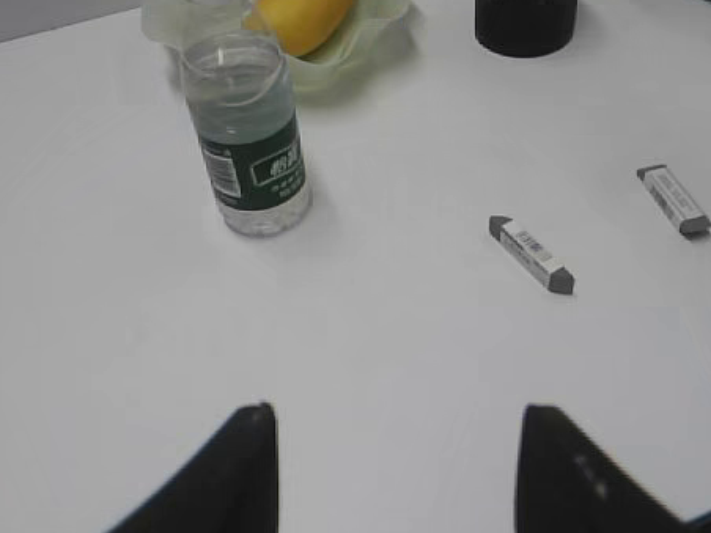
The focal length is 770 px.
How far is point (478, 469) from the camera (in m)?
0.370
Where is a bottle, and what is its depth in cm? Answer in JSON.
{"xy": [236, 76], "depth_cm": 40.7}
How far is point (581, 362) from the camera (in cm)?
40.6
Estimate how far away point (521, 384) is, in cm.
40.0
